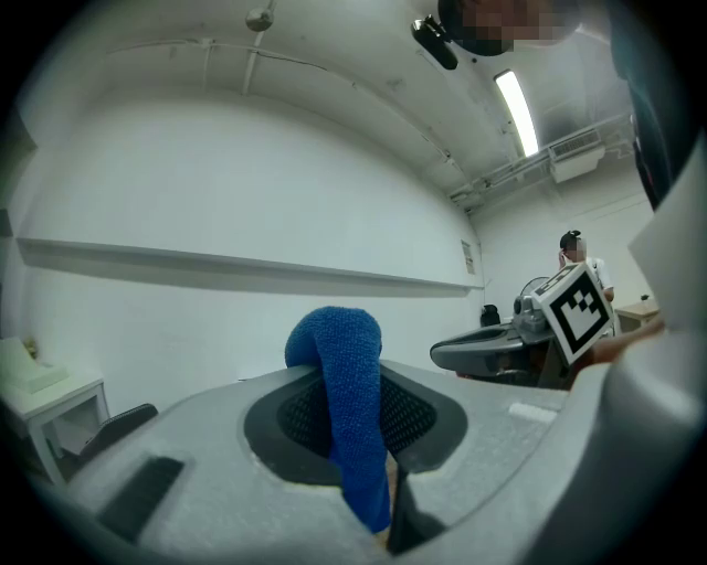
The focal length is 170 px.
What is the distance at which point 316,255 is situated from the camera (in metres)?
0.993

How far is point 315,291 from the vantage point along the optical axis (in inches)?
43.75

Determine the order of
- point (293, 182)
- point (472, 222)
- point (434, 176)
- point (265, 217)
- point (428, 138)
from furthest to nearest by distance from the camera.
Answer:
point (472, 222), point (434, 176), point (428, 138), point (293, 182), point (265, 217)

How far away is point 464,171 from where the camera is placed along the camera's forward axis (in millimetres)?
2107

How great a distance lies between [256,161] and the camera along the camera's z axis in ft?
2.878

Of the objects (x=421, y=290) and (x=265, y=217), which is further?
(x=421, y=290)

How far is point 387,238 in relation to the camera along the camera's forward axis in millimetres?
1375

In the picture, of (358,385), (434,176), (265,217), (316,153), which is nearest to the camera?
(358,385)

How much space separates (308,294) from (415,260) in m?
1.039

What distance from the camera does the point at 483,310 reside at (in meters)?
2.569

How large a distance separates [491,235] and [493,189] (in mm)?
879

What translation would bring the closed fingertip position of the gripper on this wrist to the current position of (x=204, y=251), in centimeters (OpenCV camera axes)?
(-74.1, -19.3, 55.1)

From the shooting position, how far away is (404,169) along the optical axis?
188.8 cm

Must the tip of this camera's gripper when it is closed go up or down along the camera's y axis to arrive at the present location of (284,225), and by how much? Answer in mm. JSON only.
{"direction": "up", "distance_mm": 370}

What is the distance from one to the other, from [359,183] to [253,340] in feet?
4.703

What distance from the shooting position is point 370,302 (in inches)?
52.87

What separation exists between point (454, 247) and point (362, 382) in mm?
2580

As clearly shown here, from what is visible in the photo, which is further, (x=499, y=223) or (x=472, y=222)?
(x=472, y=222)

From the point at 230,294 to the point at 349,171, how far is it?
1.321m

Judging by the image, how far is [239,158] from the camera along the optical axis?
81.4cm

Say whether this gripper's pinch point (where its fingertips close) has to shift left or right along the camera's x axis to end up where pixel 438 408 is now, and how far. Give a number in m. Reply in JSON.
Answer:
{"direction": "right", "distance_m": 0.024}

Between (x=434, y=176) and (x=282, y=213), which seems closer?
(x=282, y=213)

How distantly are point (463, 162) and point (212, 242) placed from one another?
3109 millimetres

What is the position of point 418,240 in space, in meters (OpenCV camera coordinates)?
(0.673, -0.408, 1.643)

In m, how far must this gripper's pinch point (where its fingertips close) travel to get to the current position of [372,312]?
1.255

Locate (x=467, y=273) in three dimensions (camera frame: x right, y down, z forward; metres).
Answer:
(1.752, -0.094, 2.262)

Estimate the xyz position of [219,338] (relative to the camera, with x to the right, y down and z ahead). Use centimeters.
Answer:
(-73.5, 32.5, 74.5)
